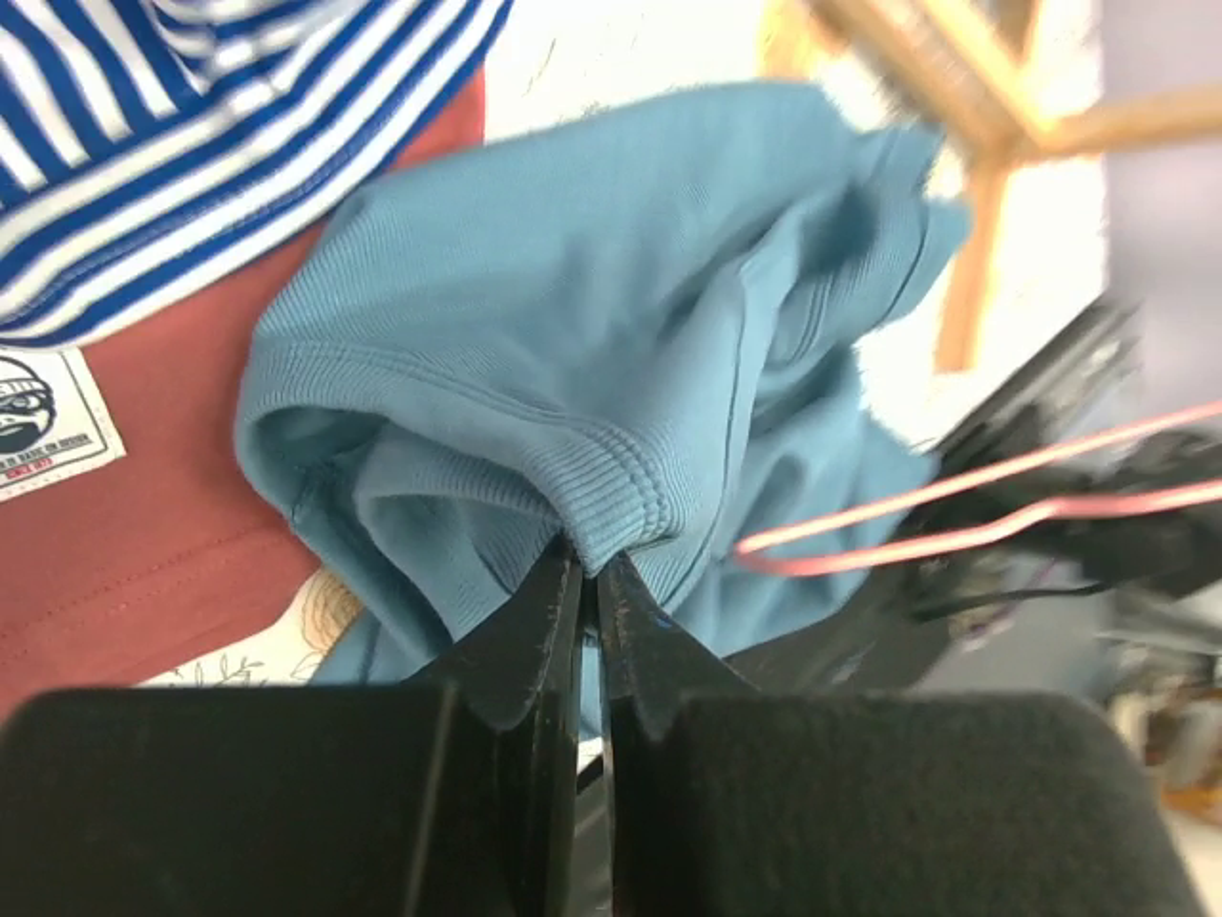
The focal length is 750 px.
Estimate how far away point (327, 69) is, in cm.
19.4
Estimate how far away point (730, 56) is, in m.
0.308
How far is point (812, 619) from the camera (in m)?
0.333
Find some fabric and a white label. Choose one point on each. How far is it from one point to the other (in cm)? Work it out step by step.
Fabric: at (583, 329), depth ≈ 24.1 cm
White label: at (58, 430), depth ≈ 17.7 cm
Offset in the image plane ≈ 12.9 cm
Depth offset = 24.1 - 17.7 = 6.4 cm
Straight-line distance = √(offset in the image plane² + depth offset²) = √(12.9² + 6.4²) = 14.4 cm
